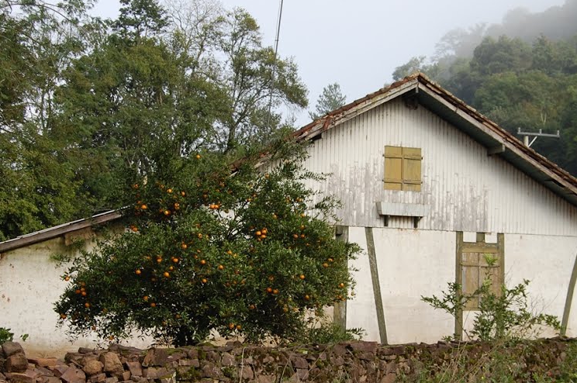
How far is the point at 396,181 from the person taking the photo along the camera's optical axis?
14.2 meters

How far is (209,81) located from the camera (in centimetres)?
3278

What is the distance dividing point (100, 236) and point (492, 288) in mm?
7488

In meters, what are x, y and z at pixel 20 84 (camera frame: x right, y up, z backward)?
(-6.59, 2.62, -18.64)

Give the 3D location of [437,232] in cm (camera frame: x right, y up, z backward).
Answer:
(289, -79, -1434)

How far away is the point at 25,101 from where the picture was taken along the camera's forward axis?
22.4 m

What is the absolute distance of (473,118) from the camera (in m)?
14.2

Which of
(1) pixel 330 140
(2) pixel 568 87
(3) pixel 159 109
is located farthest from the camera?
(2) pixel 568 87

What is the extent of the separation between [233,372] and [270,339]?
188cm

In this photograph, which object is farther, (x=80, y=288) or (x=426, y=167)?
(x=426, y=167)

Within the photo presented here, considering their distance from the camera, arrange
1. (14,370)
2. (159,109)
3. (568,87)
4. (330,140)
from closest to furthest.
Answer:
(14,370) → (330,140) → (159,109) → (568,87)

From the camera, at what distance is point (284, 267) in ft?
27.6

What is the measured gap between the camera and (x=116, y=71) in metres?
28.7

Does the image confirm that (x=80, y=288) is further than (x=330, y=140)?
No

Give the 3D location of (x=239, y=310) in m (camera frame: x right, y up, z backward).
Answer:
(-0.56, -1.35, -8.43)

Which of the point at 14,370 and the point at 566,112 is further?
the point at 566,112

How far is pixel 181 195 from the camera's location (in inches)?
345

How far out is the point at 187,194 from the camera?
29.1ft

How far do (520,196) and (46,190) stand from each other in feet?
45.4

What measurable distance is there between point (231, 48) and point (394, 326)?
71.9 feet

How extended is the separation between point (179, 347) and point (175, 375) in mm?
324

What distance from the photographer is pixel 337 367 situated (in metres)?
8.44

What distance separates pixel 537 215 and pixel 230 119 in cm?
1786
